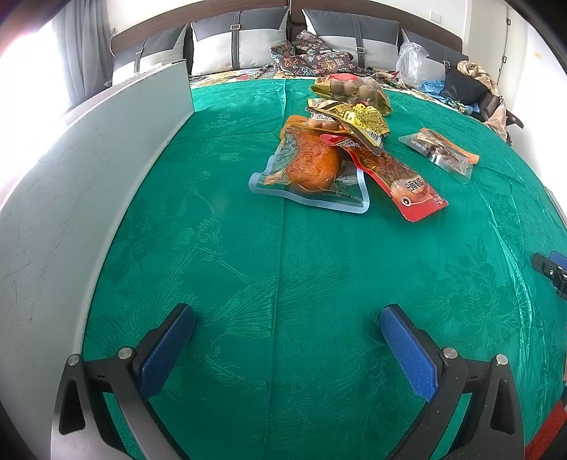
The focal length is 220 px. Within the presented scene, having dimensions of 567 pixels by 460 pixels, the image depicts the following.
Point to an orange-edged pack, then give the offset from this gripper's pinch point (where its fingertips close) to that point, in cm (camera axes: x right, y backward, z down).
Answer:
(439,152), offset (19.4, -7.7, -14.9)

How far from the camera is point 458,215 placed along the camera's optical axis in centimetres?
16.2

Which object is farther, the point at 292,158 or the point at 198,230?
the point at 292,158

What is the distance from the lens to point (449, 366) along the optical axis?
0.052 meters

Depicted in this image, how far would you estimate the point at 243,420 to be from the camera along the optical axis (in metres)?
0.081

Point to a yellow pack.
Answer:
[354, 120]

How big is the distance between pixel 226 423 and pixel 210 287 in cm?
8.1

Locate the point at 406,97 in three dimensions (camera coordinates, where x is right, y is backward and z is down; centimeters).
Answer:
(31.6, -41.5, -38.3)

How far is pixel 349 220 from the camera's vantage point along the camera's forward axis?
156mm

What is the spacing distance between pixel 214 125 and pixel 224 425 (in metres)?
0.320

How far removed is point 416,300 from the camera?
11.8 cm

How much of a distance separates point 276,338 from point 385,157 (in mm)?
167

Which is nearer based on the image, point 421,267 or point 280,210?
point 421,267

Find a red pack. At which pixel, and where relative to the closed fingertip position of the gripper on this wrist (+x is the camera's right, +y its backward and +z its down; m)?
[408,184], offset (0.098, -0.021, -0.082)

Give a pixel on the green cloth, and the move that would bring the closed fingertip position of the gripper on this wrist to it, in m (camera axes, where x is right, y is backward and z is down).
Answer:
[284, 265], offset (-0.001, -0.004, -0.021)

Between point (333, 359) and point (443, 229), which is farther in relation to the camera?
point (443, 229)

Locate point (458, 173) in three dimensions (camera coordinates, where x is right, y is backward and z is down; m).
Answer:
(0.212, -0.196, -0.085)

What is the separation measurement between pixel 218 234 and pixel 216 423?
4.78 inches

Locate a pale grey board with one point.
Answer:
[71,198]

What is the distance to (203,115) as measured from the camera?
290mm

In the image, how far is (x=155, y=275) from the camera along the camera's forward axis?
0.130 metres

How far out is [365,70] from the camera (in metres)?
0.728
